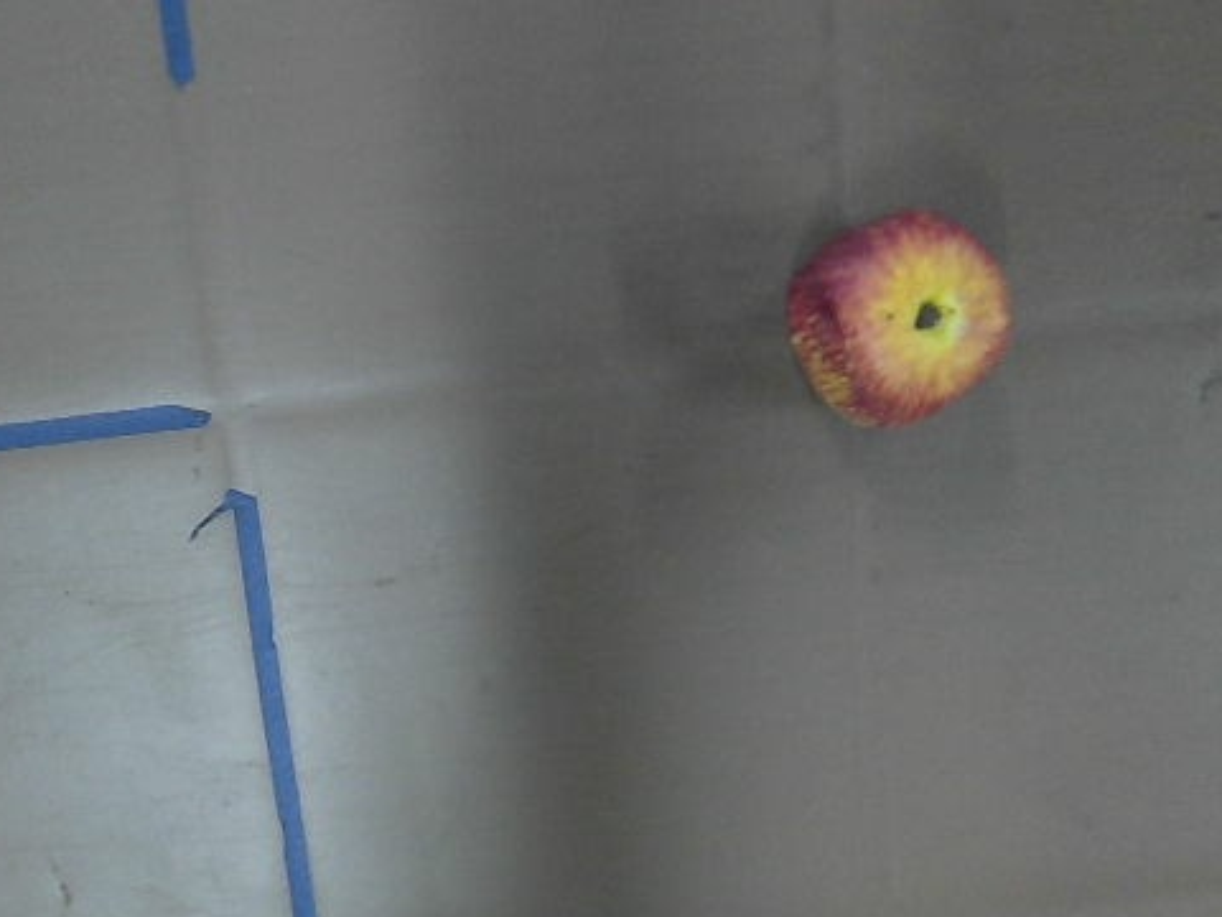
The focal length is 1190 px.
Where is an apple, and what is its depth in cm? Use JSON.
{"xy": [899, 306], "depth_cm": 38.4}
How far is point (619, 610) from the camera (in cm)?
46.9
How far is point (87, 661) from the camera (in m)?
0.481
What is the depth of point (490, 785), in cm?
48.7
